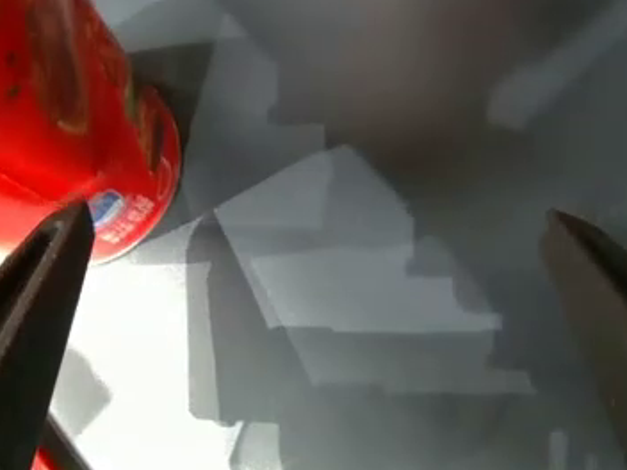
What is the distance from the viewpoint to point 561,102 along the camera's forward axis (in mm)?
195

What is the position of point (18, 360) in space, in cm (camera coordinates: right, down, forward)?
(-4.4, 1.9, 8.3)

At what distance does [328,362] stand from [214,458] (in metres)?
0.044

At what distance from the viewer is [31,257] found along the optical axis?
0.327ft

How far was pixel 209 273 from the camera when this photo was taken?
179 millimetres

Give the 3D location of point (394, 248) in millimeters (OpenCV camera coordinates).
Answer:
(25, 4, 183)

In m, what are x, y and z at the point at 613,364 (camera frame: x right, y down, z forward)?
(0.049, 0.021, 0.098)

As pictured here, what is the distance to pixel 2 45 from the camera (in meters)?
0.082

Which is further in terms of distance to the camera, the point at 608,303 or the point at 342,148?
the point at 342,148

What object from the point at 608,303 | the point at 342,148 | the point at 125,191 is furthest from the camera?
the point at 342,148

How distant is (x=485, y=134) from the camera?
0.630ft

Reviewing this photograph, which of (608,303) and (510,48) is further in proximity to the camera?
(510,48)

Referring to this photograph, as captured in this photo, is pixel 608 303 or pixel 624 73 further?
pixel 624 73

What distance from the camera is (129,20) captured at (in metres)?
0.201

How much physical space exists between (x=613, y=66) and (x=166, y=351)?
17.3 centimetres

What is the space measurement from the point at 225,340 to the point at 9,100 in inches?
4.09

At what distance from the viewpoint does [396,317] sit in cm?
17.8

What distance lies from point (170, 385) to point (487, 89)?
0.139m

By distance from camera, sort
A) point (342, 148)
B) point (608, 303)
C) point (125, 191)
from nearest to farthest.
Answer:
point (608, 303), point (125, 191), point (342, 148)

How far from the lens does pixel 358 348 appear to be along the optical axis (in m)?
0.176

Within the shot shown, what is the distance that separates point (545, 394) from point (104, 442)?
13.3cm

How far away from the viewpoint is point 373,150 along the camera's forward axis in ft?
0.621

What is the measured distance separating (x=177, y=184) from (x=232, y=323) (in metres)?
0.048
